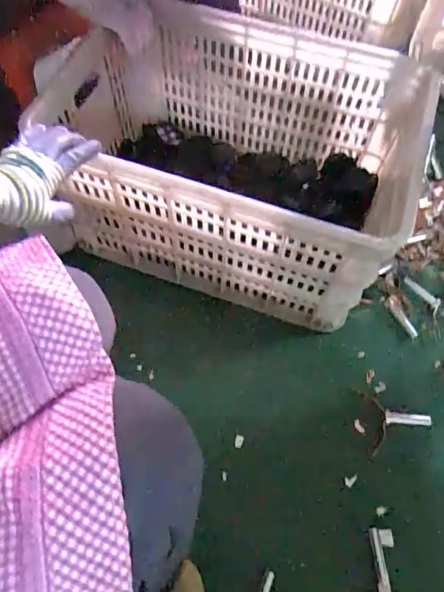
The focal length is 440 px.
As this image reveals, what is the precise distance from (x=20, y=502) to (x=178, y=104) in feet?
2.931

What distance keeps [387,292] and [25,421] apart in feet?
2.223

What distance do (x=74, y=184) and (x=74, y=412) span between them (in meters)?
0.469

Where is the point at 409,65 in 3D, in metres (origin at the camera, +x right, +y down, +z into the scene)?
(0.306, -0.378, 0.718)

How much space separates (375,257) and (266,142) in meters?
0.490

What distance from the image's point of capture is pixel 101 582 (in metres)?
0.276

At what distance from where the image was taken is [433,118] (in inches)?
29.93

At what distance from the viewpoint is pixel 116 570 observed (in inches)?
11.01

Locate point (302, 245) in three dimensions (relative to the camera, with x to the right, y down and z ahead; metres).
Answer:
(0.108, -0.068, 0.589)

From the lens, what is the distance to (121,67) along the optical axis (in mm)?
903

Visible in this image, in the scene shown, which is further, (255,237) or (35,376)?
(255,237)

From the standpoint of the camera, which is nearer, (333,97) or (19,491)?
(19,491)

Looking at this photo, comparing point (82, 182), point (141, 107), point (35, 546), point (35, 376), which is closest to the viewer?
point (35, 546)

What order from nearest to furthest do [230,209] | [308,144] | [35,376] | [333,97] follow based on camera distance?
[35,376] < [230,209] < [333,97] < [308,144]

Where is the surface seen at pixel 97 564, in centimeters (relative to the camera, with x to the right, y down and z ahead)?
(-7.6, 16.4, 27.5)

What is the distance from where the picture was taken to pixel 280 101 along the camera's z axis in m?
0.863

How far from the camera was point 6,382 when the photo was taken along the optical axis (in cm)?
31.5

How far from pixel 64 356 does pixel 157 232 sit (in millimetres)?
416

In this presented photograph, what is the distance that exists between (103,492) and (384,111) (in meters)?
0.793

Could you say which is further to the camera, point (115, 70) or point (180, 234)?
point (115, 70)

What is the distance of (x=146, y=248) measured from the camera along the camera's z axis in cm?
76.9

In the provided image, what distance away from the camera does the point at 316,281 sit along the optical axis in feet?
2.163

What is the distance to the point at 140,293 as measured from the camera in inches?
33.96
